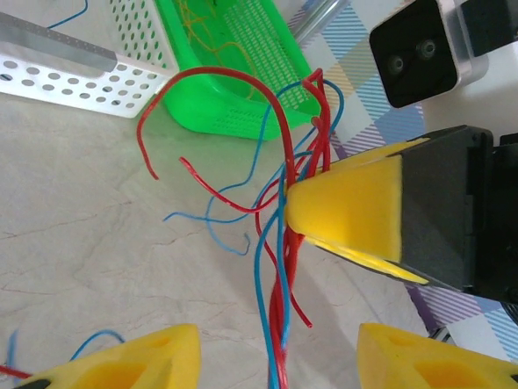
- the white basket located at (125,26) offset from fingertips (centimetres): left 17; up 9; forward 38
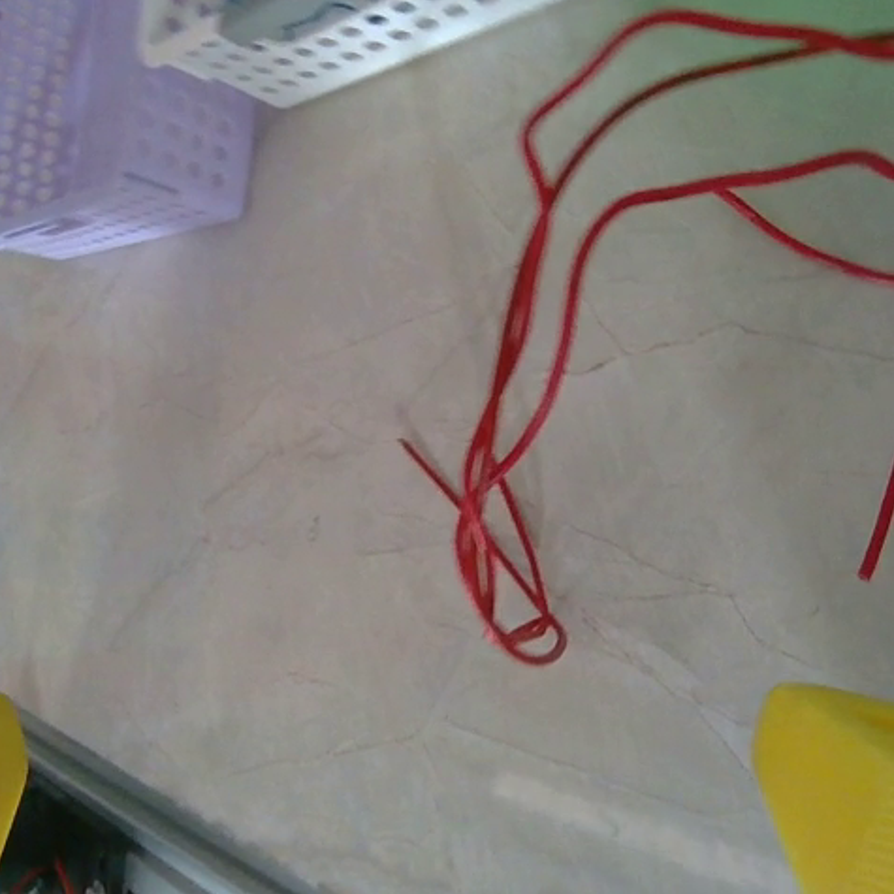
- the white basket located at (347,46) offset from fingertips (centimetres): left 1; up 9; forward 30
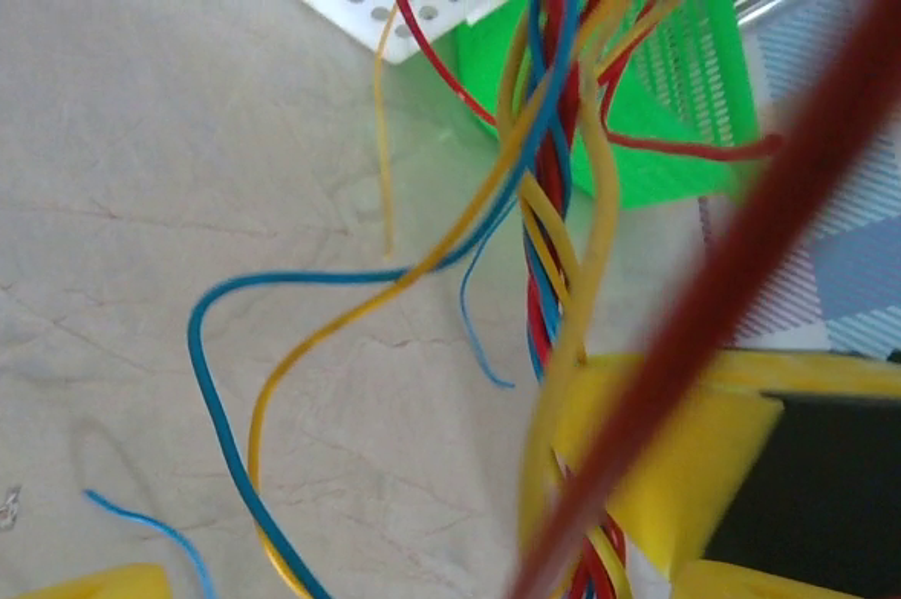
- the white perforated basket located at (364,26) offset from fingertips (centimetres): left 2; up 9; forward 25
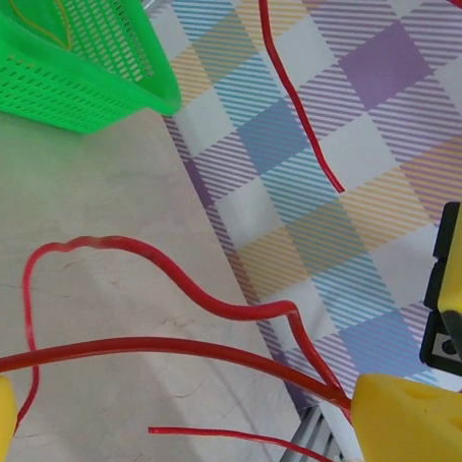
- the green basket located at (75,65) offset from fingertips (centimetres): left 7; up 6; forward 21
